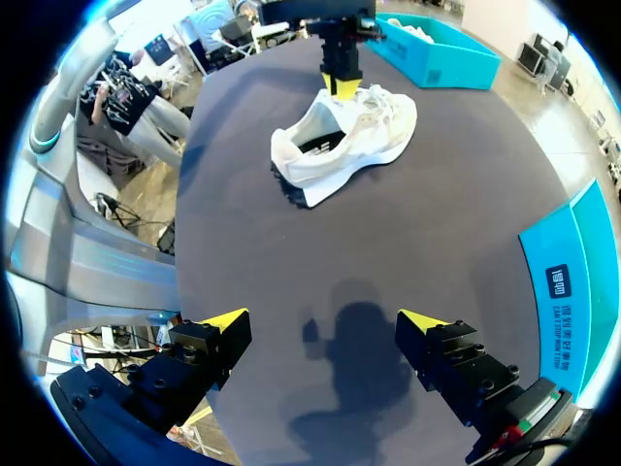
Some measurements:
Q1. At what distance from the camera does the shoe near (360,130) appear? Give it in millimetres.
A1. Roughly 241mm.

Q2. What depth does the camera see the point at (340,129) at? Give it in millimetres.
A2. Roughly 297mm.

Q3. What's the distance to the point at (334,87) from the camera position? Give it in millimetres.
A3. Roughly 218mm.

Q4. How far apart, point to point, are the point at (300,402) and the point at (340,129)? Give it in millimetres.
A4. Roughly 435mm.

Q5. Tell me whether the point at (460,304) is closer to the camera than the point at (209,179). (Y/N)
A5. Y.

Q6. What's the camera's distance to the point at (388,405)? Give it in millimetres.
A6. Roughly 217mm.

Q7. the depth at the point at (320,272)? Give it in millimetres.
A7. Roughly 289mm.

